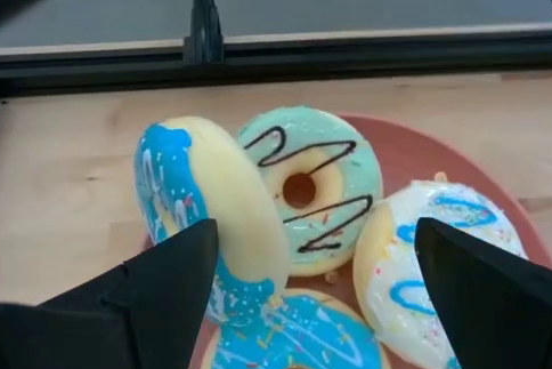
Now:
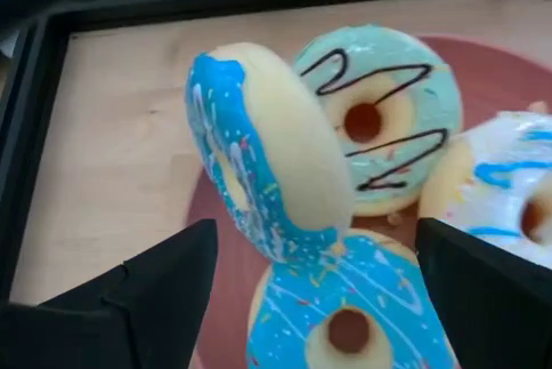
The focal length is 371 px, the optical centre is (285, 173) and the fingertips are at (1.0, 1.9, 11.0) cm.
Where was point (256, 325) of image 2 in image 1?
out of view
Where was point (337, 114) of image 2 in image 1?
[276, 183]
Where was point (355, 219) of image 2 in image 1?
[296, 279]
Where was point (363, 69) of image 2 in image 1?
[298, 144]
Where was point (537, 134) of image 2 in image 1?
[442, 199]
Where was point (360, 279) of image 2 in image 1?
[305, 337]
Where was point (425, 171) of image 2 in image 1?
[356, 233]
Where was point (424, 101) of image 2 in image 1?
[351, 171]
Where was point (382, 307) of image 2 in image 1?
[327, 363]
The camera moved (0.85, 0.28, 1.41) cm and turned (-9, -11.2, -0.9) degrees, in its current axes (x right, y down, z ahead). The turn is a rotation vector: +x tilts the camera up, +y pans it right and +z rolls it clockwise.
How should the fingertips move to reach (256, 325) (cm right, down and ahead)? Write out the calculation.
Match in image 1: out of view, so can't triangulate
Depth ≈ 14.8 cm
Right of the camera = (x - centre x) * depth / focal length = (256 - 285) * 14.8 / 371 = -1.2 cm
Down from the camera = (y - centre y) * depth / focal length = (325 - 173) * 14.8 / 371 = 6.1 cm
Offset = (right, down, depth) - fingertips = (-1.2, 6.1, 14.8) - (1.0, 1.9, 11.0) = (-2.2, 4.2, 3.8) cm
Between the fingers? no
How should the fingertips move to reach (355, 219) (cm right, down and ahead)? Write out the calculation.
Match in image 1: (296, 279)
Lens distortion: small
With the camera's turn undone = (296, 279) rotated by (9, 11.2, 0.9) degrees = (367, 221)
Shift in x = 367 - 355 = 12 px
Pixels from centre = 367 - 285 = 82 px
Depth = (focal length * move right - pixels from centre * move ahead) / shift = (371 * 0.85 - 82 * 1.41) / 12 = (315.35 - 115.62) / 12 = 199.73 / 12 = 16.6 cm
Right of the camera = (x - centre x) * depth / focal length = (355 - 285) * 16.6 / 371 = 3.1 cm
Down from the camera = (y - centre y) * depth / focal length = (219 - 173) * 16.6 / 371 = 2.1 cm
Offset = (right, down, depth) - fingertips = (3.1, 2.1, 16.6) - (1.0, 1.9, 11.0) = (2.1, 0.2, 5.6) cm
Between the fingers? no
